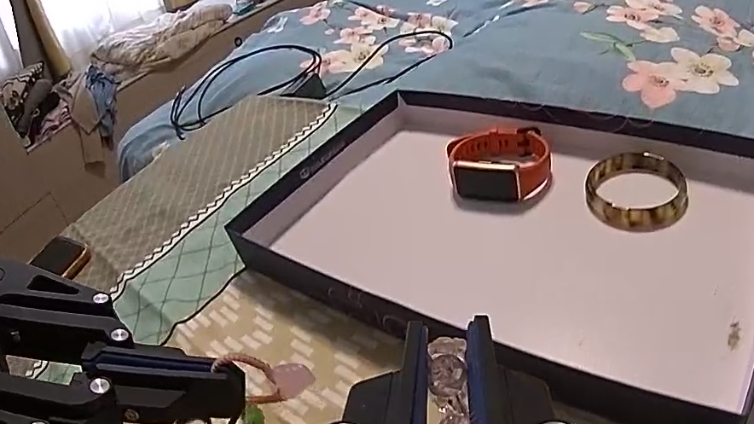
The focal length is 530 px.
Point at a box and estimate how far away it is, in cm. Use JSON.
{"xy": [641, 328], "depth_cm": 22.8}
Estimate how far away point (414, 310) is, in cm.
22.6
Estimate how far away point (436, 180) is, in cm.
35.7
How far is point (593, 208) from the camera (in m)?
0.29
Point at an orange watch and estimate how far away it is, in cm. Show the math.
Location: (494, 166)
Opposite edges: (449, 167), (550, 163)
Apparent span = sqrt((550 - 449)^2 + (167 - 163)^2) = 101 px
True span ≈ 6.2 cm
Distance = focal length * true span / apparent span = 530 * 6.2 / 101 = 32.5 cm
